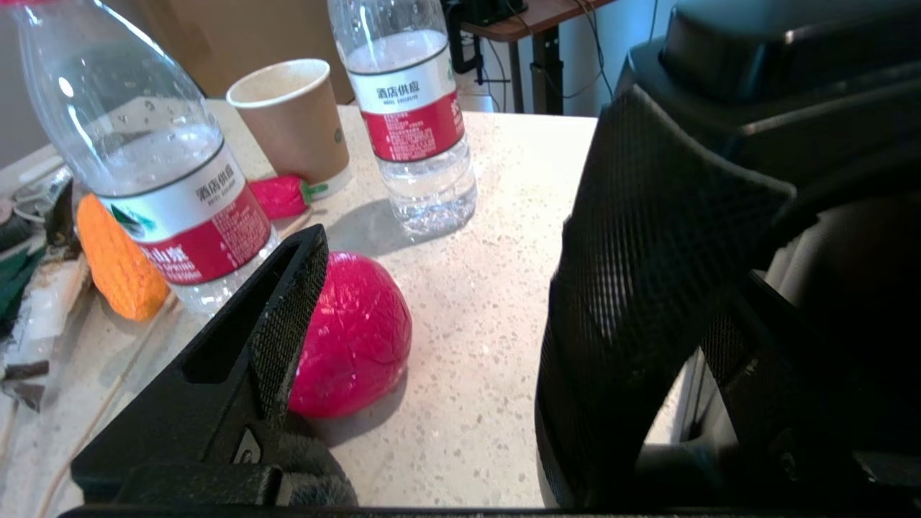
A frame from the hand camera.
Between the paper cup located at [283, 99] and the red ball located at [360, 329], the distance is 212 mm.
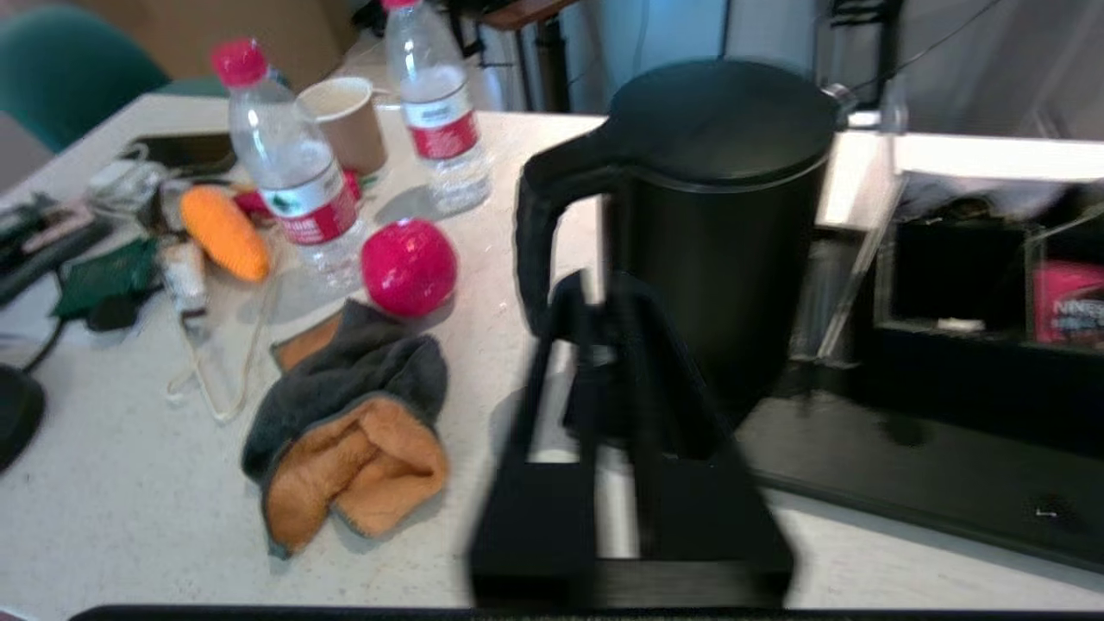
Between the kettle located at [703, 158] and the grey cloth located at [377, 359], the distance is 276 mm.
